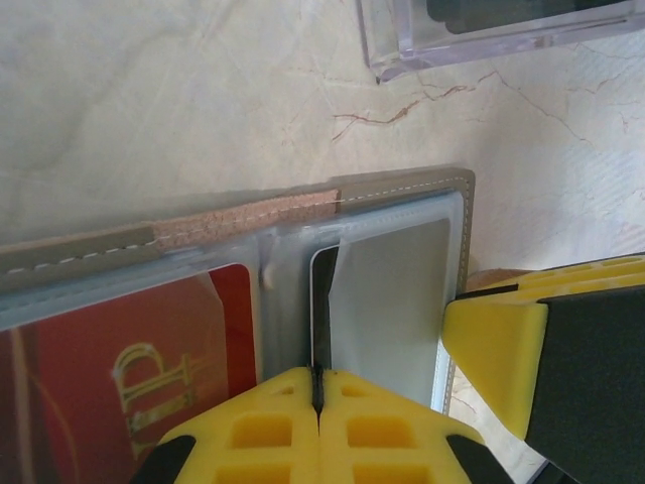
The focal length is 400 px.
Q1. Give me the side offset to the card holder at (x=403, y=188), measured from the fingertips. Use millimetres.
A1. right: 23 millimeters

Q2. Give me the side offset to the red card at (x=131, y=343), measured from the fingertips. Use millimetres.
A2. left: 30 millimeters

Q3. To line the tool tip up with the card holder at (x=403, y=188), do you move up or down in the image?
A3. up

Q4. End effector frame, image vertical: up or down toward the dark card at (x=319, y=303)?
A4. up

Q5. 86 millimeters forward along the gripper axis — would that still leave it short of the card holder at (x=403, y=188)? Return a boolean.
A5. false

